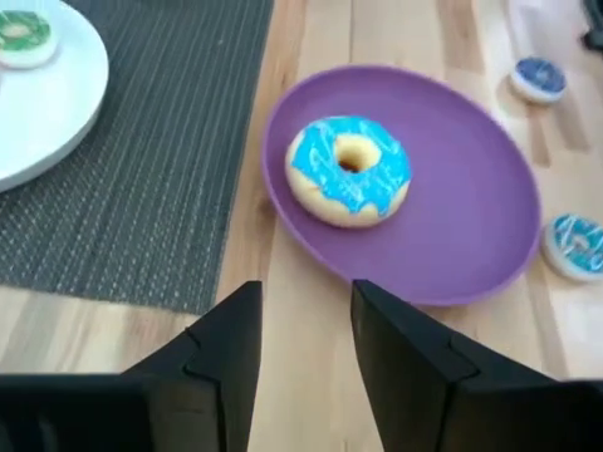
Is the blue-iced donut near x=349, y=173 narrow enough for the robot's fingers, which open to 2in?
(1) No
(2) Yes
Answer: 1
Left or right: which way does the blue-iced donut travel to reach the purple plate near x=447, y=251 in this shot?
(1) right
(2) left
Answer: 1
In the photo, compared with the purple plate near x=447, y=251, is the blue-iced donut down or up?
(1) up
(2) down
Answer: 1
